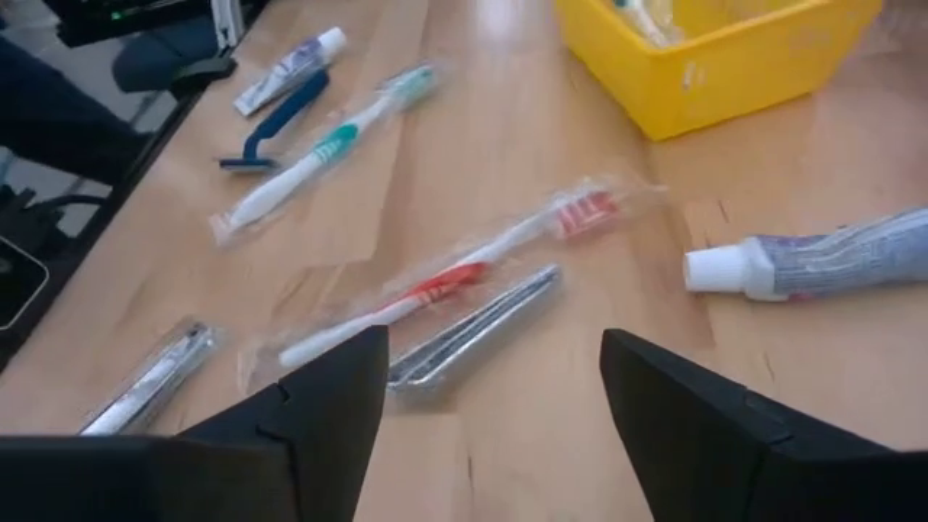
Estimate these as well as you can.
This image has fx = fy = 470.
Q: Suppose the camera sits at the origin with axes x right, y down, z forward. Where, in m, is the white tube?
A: (0.125, -0.003, 0.158)
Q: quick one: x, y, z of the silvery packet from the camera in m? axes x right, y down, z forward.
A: (0.005, 0.028, 0.188)
